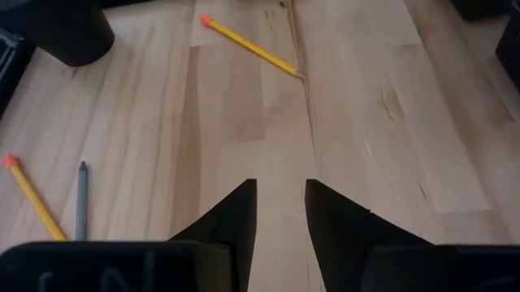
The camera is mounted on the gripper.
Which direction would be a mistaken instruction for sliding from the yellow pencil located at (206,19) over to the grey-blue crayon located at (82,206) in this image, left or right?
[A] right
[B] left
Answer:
[A] right
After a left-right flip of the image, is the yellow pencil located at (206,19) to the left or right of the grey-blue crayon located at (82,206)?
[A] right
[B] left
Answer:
[B] left
